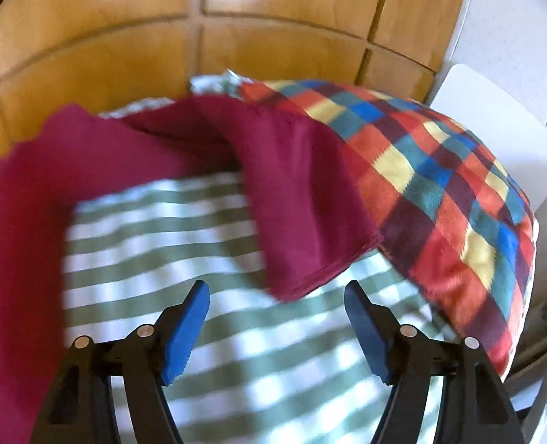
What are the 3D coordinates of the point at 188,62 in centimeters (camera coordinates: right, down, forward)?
(-14.5, -27.0, 31.6)

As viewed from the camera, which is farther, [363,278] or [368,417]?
[363,278]

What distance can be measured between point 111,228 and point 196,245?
0.081 m

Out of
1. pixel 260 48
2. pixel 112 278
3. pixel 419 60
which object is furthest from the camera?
pixel 419 60

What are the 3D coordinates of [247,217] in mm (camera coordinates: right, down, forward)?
(-22, -4, 201)

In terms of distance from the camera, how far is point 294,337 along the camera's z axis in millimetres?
137

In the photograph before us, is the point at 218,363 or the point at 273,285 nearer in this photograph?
the point at 218,363

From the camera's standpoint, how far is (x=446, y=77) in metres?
0.523

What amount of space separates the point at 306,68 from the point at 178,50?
0.850ft

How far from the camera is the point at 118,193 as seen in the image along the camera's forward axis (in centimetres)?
19.2

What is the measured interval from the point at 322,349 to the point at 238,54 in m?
0.444

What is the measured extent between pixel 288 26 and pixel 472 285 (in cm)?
47.2

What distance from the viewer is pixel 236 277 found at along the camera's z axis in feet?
0.529

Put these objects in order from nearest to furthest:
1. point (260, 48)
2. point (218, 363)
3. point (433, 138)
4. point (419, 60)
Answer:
1. point (218, 363)
2. point (433, 138)
3. point (260, 48)
4. point (419, 60)

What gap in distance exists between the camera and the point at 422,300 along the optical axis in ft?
0.529

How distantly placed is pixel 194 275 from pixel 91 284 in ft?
0.280

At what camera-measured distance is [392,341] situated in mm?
67

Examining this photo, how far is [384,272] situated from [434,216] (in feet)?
0.215

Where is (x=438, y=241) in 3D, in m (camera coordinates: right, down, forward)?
(0.133, 0.015, 0.156)

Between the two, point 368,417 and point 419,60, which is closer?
point 368,417

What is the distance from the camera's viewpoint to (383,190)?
0.187 metres

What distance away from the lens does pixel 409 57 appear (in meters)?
0.459

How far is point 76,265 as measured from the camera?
0.138 meters
